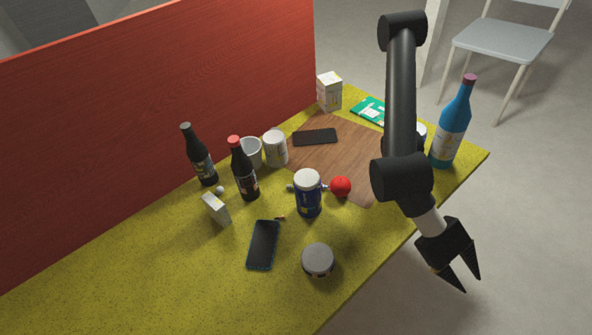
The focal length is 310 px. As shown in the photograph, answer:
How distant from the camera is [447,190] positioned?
89.7 cm

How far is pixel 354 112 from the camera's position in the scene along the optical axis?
116.7 cm

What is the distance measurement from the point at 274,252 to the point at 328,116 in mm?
586

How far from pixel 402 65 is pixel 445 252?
37.1 cm

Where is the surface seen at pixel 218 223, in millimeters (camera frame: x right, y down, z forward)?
(-223, 162, 885)

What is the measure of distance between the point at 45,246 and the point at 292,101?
3.596 feet

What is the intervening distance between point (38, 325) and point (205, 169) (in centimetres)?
54.3

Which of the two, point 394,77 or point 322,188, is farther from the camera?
point 322,188

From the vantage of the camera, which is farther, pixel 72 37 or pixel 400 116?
pixel 72 37

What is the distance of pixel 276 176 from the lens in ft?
3.247

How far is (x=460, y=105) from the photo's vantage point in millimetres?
798

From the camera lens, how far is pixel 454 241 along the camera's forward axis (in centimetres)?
55.7

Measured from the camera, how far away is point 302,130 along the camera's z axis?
1.117m

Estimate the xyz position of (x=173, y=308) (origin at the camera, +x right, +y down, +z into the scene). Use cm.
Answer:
(-29.4, 33.7, 73.5)

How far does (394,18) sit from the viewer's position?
2.179ft

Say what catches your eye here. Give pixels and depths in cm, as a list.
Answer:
- bottle (452, 126): 83.1 cm
- jar (308, 192): 77.9 cm
- phone (262, 245): 81.8 cm

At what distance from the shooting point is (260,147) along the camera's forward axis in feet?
3.162
